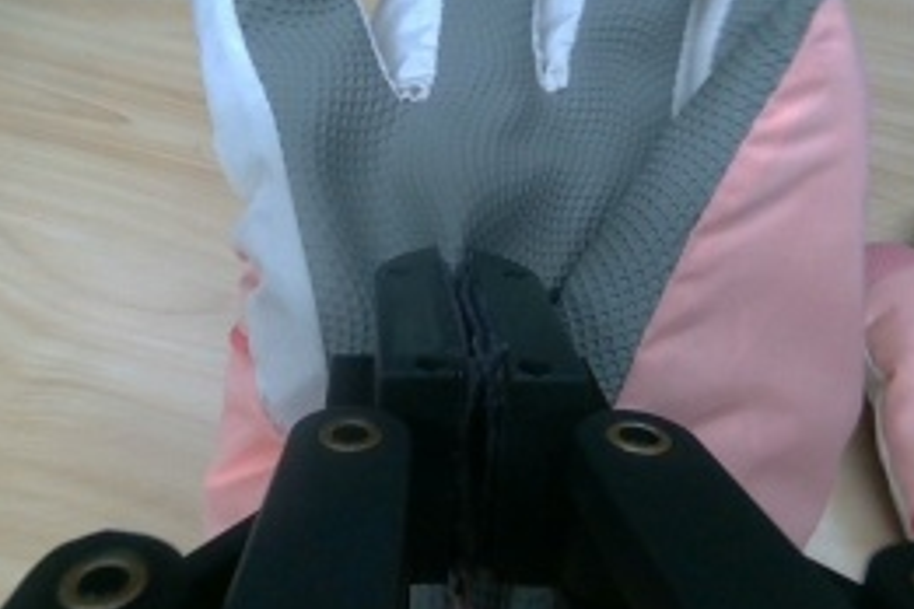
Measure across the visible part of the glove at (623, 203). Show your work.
True size ≈ 10.0 cm
Edge pixels: (246, 203), (863, 203)
Size in the image = 863 − 246 = 617 px
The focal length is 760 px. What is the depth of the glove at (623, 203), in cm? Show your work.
Distance = focal length × true size / size in the image = 760 × 10.0 / 617 = 12.3 cm
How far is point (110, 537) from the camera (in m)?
0.062
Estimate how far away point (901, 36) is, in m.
0.292
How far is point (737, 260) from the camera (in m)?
0.117
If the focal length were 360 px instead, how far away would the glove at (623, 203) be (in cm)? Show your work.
Distance = focal length × true size / size in the image = 360 × 10.0 / 617 = 5.8 cm
